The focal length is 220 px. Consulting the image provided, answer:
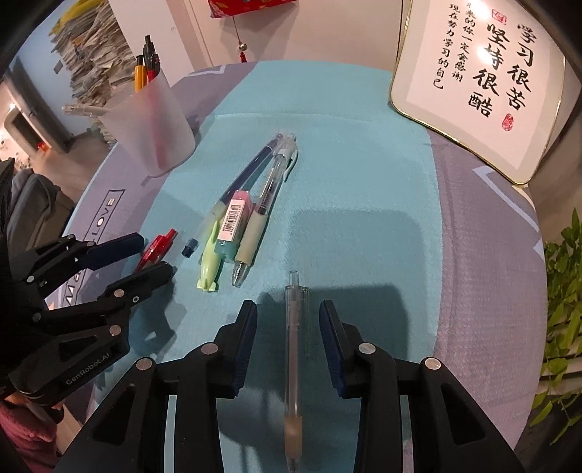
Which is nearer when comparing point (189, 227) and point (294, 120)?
point (189, 227)

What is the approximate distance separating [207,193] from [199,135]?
0.09 m

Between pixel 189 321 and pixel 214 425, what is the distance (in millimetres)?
104

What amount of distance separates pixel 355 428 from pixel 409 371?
0.07m

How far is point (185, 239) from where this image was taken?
0.541 ft

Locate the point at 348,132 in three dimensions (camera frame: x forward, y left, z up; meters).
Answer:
(0.190, -0.057, 0.112)

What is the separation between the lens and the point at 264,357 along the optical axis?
12.5 centimetres

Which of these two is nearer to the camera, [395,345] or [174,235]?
[395,345]

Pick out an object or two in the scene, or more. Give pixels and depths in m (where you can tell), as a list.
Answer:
- small dark cap (190, 248): 0.136 m
- clear pen (294, 364)

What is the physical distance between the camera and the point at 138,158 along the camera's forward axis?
6.90 inches

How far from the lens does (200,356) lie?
71mm

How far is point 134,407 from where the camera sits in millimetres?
43

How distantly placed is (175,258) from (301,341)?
11.3cm

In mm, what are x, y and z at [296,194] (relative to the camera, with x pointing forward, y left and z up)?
(168, -6, 42)

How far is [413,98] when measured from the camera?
175 millimetres

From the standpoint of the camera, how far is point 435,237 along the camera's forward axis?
14.1 cm

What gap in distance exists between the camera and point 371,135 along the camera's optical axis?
0.19 metres

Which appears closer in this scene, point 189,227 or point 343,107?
point 189,227
